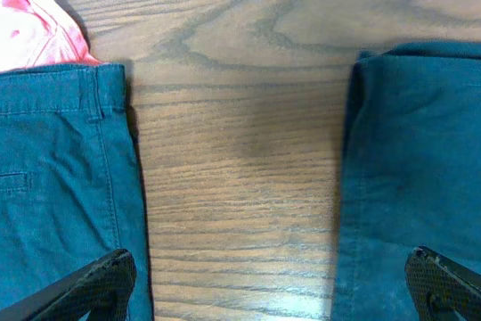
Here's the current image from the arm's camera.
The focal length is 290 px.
Operator question: how far should I jog the arm left/right and up/down to center on the garment at <32, 34>? Reply in plain English.
Answer: Before approaching the garment at <32, 34>, the arm must first move 224 millimeters to the left and 60 millimeters up.
left/right distance from the fingertips to the cloth at <448, 165>
Reply in plain English.
Answer: The off-center distance of the cloth at <448, 165> from the gripper centerline is 127 millimeters to the right.
Along the line the hand is pointing, how far ahead of the fingertips does the welt pocket at <6, 182> lie? Reply in plain English.
Answer: Only counting the approach direction, the welt pocket at <6, 182> is forward of the fingertip plane by 113 millimeters.
How far forward, along the gripper's axis, is the cloth at <448, 165> from the tips of the jaws? Reply in plain English.
Answer: Ignoring sideways offset, the cloth at <448, 165> is ahead of the fingertips along the gripper's pointing direction by 113 millimeters.
Where is the welt pocket at <6, 182> left-right relative to the gripper fingers, and how far? Reply in plain English.
Answer: The horizontal offset in the image from the tool tip to the welt pocket at <6, 182> is 197 millimeters to the left.
Please report the distance between the lens and the garment at <32, 34>. Reply in plain English.
Answer: In this image, the depth of the garment at <32, 34> is roughly 269 millimeters.
